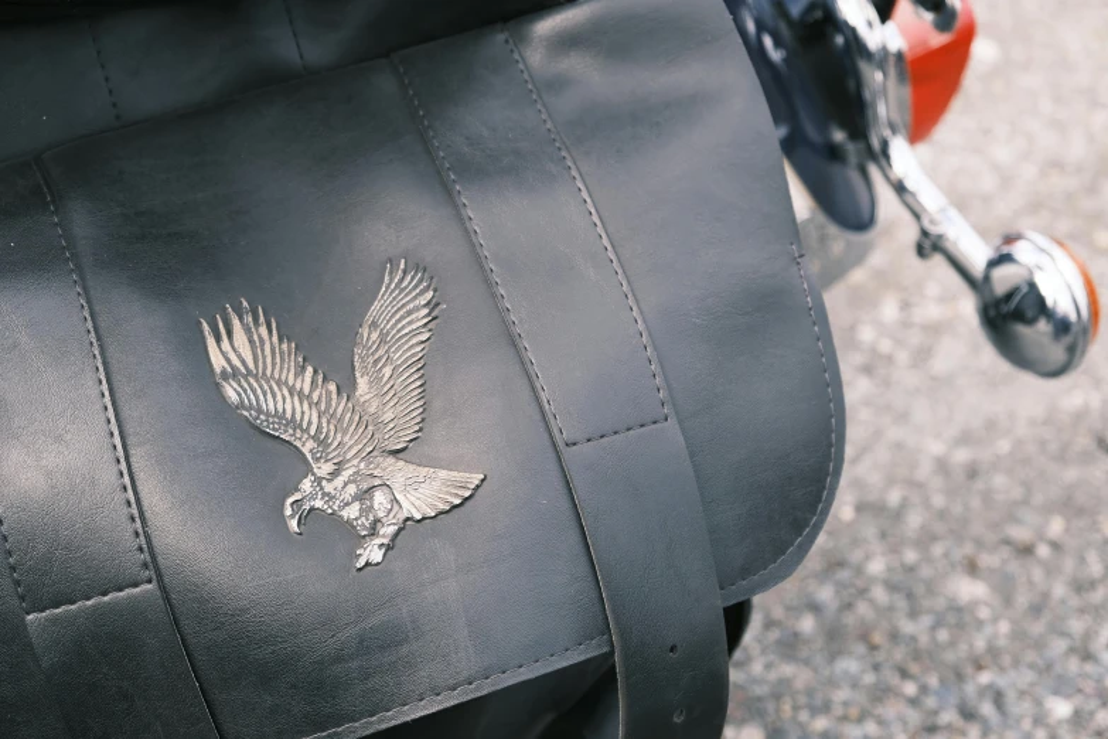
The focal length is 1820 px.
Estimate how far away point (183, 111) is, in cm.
88.9
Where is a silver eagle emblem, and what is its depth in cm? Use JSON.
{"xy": [347, 419], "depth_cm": 82.7}
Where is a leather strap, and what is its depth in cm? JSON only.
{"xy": [586, 375], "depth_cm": 84.6}
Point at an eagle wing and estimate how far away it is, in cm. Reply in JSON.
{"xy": [395, 356], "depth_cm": 83.8}
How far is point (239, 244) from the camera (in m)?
0.851
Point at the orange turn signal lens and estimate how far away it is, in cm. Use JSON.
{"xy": [1088, 289], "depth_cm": 94.7}
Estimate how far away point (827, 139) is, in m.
1.037
